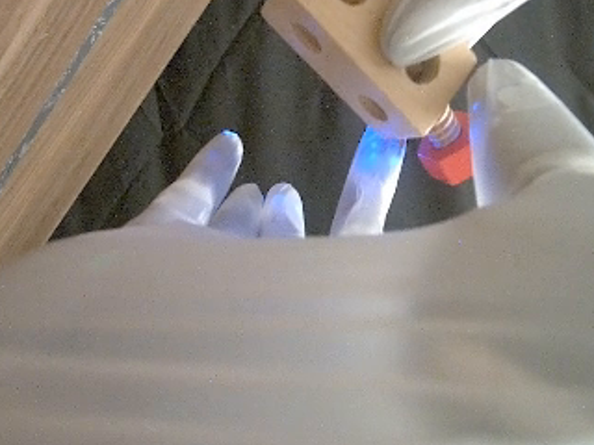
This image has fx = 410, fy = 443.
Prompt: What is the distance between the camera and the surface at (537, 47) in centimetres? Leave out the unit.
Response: 61.9

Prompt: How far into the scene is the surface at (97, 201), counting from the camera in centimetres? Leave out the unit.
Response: 60.4

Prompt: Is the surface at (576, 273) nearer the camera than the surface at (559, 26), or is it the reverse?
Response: surface at (576, 273)

